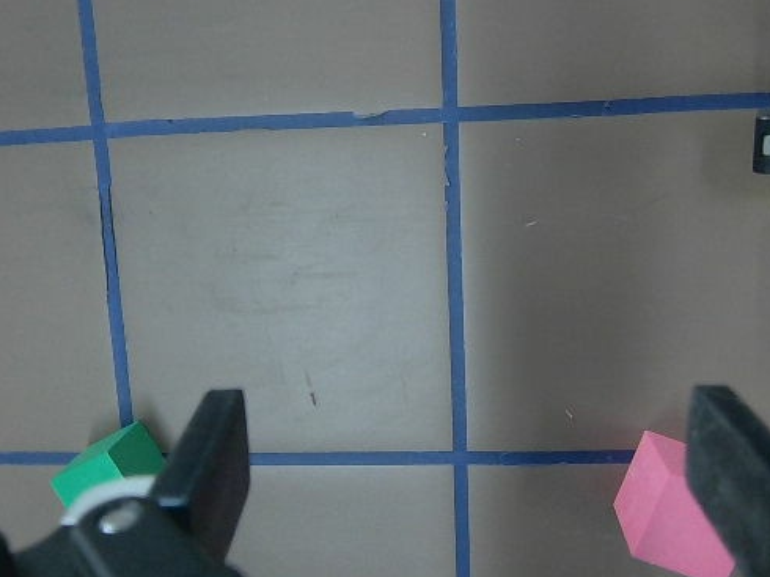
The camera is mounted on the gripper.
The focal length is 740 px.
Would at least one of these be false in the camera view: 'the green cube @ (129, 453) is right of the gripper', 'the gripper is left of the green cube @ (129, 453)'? yes
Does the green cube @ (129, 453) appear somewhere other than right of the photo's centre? yes
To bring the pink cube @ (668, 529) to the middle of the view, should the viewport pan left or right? right
